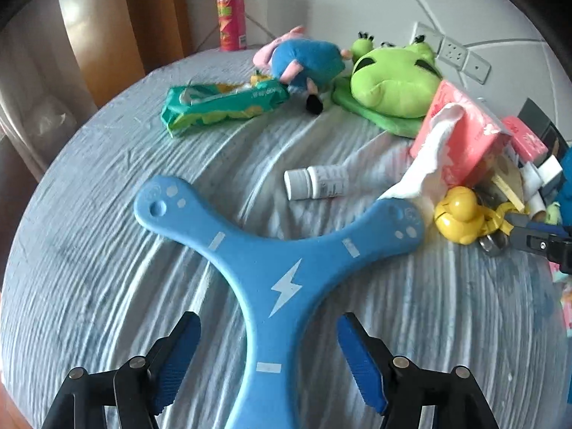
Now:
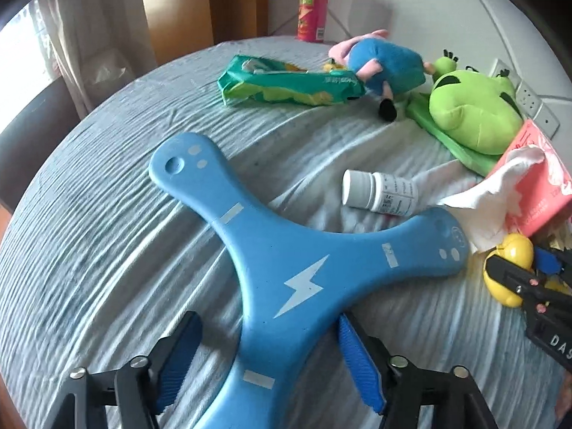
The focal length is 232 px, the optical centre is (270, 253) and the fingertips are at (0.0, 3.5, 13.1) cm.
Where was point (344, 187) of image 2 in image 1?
[286, 185]
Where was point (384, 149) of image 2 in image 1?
[315, 142]
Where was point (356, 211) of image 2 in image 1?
[301, 202]
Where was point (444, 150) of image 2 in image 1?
[372, 126]
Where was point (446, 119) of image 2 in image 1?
[368, 98]
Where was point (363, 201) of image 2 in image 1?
[304, 193]
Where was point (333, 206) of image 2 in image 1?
[282, 204]
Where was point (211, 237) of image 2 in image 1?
[192, 254]
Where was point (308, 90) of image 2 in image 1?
[240, 107]
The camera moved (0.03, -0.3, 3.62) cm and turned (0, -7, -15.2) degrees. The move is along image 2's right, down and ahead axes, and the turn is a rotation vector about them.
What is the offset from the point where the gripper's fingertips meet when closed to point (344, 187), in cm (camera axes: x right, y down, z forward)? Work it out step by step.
In image 1: (286, 185)
Lens distortion: too large to triangulate
Depth by eye ≈ 14.8 cm
Right of the camera ≈ 5.1 cm
Down from the camera ≈ -4.6 cm
From the fingertips = (right, down, depth) − fingertips = (5.1, -4.6, 14.8) − (0.0, 3.5, 13.1) = (5.1, -8.1, 1.7) cm
Would the fingertips close on that exact spot? no
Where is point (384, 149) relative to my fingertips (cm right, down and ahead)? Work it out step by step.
In image 1: (315, 142)
Lens distortion: too large to triangulate
Depth by eye ≈ 17.7 cm
Right of the camera ≈ 10.4 cm
Down from the camera ≈ -9.5 cm
From the fingertips = (right, down, depth) − fingertips = (10.4, -9.5, 17.7) − (0.0, 3.5, 13.1) = (10.4, -13.0, 4.6) cm
Would the fingertips close on that exact spot? no
